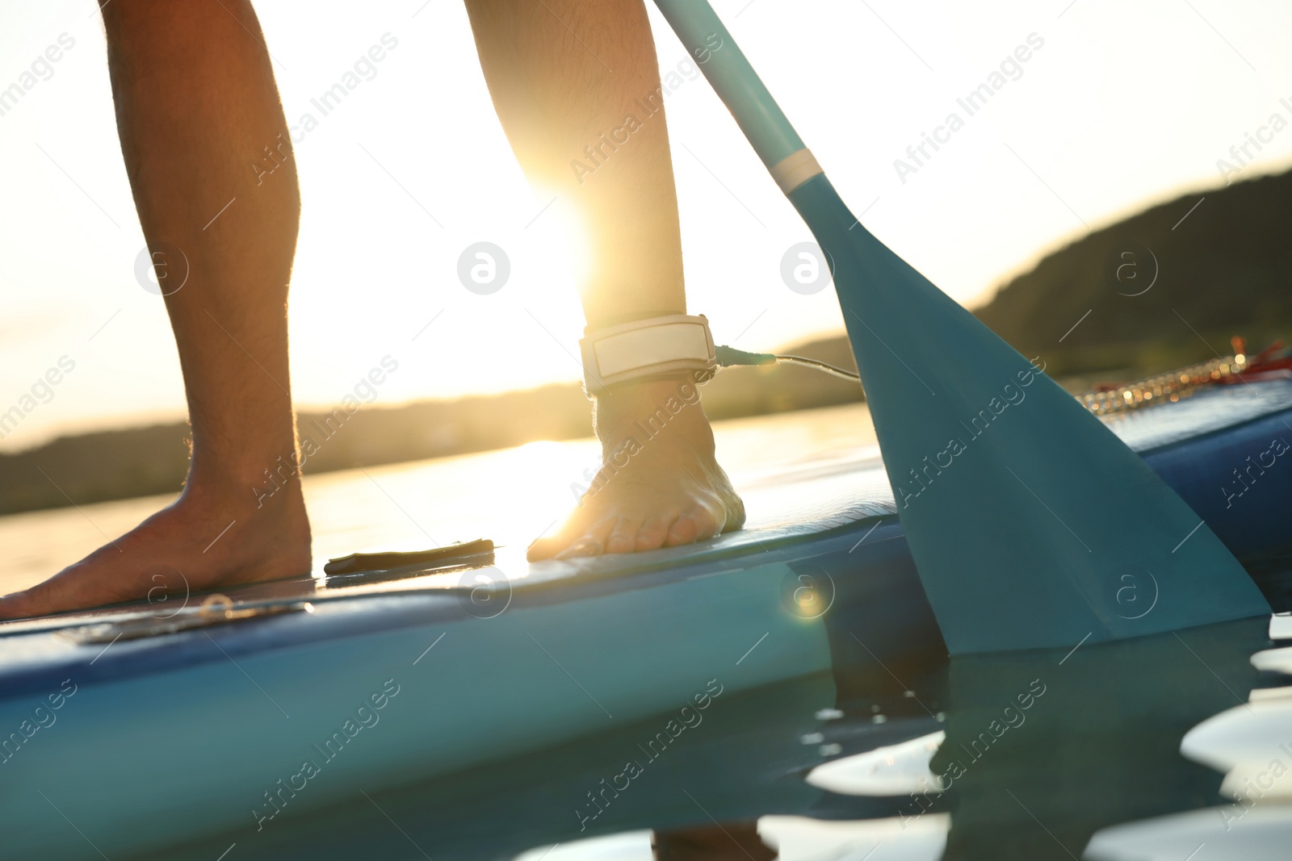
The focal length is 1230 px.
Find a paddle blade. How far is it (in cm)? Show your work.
Location: (1011, 474)
Edge pixels: (790, 195), (1154, 633)
Size in the image = sqrt((1154 - 790)^2 + (633 - 195)^2) = 570 px
Real size ≈ 36.0 cm
Distance = focal length * real size / size in the image = 1230 * 36.0 / 570 = 77.7 cm
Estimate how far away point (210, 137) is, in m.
1.011
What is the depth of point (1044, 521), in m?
0.758
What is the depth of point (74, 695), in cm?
61.5
